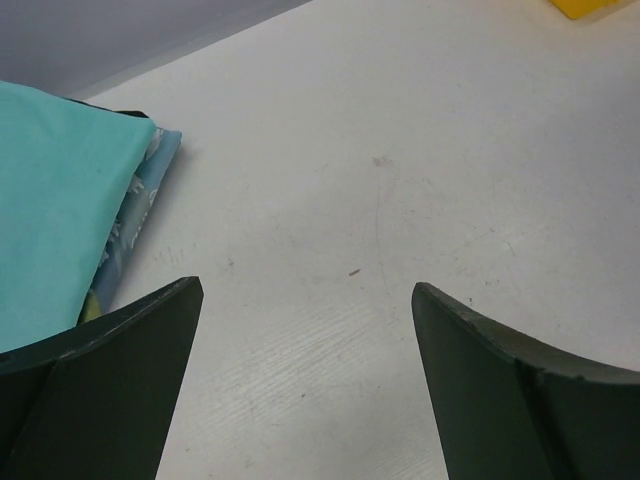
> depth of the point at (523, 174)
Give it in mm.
Approximately 415 mm.
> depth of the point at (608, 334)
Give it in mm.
Approximately 355 mm.
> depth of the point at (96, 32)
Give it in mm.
Approximately 456 mm.
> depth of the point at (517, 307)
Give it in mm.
Approximately 368 mm.
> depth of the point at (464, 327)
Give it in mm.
Approximately 96 mm.
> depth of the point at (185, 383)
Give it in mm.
Approximately 359 mm.
